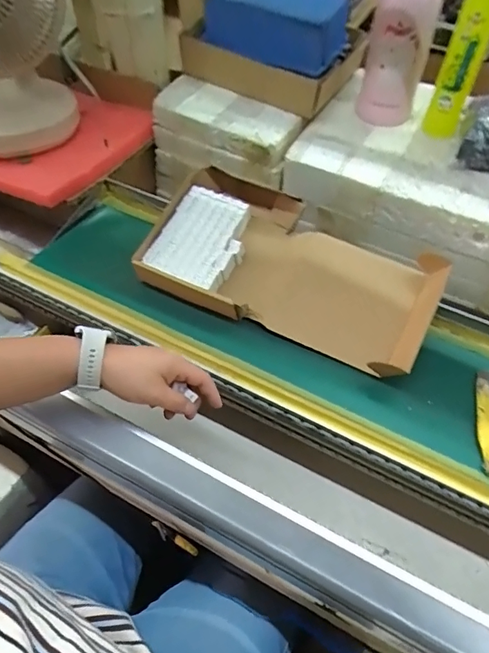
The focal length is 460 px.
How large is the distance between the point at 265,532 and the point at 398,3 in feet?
2.140

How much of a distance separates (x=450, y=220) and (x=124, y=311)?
1.436 ft

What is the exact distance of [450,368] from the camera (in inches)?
20.36

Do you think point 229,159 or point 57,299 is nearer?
point 57,299

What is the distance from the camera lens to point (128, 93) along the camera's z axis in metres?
0.769

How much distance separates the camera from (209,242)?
589 mm

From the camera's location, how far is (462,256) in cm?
66.4

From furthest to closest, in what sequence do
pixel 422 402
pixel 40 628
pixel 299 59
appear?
1. pixel 299 59
2. pixel 422 402
3. pixel 40 628

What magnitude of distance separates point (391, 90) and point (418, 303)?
33.6 centimetres

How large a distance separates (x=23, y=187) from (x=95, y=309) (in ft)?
0.717

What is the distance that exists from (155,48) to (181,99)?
0.118 m

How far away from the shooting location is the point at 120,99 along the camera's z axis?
78.5cm

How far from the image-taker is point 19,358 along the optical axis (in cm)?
40.4

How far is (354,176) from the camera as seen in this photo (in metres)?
0.665

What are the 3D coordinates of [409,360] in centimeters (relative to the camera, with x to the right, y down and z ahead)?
(17.2, 3.8, 48.4)

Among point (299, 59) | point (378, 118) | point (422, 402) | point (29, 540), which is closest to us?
point (422, 402)

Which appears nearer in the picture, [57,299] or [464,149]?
[57,299]

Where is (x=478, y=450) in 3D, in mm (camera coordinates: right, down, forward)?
(234, 126, 451)

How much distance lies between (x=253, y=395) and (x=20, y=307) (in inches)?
14.00

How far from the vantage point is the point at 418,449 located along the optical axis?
1.471 feet

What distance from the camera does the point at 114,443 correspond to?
1.469ft

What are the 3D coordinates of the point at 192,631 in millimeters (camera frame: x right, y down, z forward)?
(-59, 350, 482)
